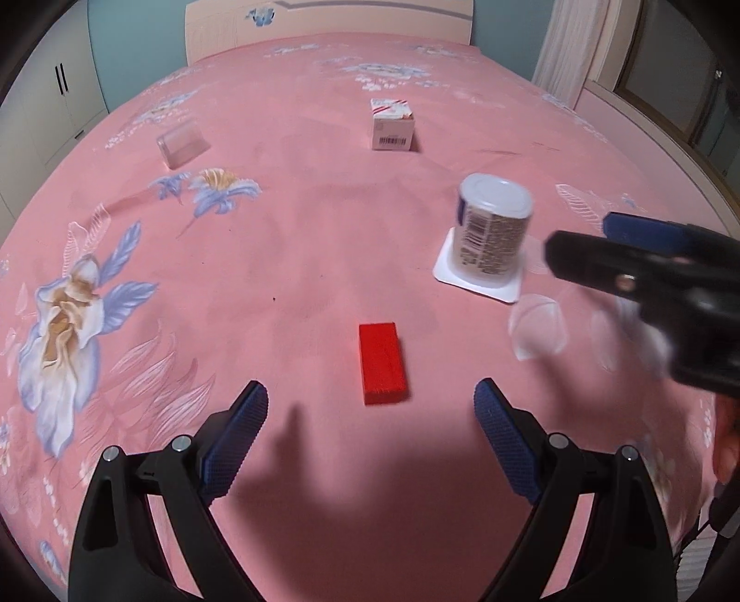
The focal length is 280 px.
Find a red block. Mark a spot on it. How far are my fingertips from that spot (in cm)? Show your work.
Where the fingertips would meet: at (373, 381), depth ~ 13.1 cm
Red block: at (383, 364), depth ~ 13.8 cm
Forward = object depth - fingertip depth = 13.8 - 13.1 = 0.7 cm
Right of the fingertips ~ 0.5 cm
Down from the fingertips ~ -0.7 cm
Total distance = sqrt(forward**2 + right**2 + down**2) = sqrt(0.7**2 + 0.5**2 + (-0.7)**2) = 1.1 cm
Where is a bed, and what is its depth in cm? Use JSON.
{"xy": [301, 241], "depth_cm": 19.5}
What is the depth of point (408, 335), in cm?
16.5
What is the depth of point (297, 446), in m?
0.13
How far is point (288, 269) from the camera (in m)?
0.18
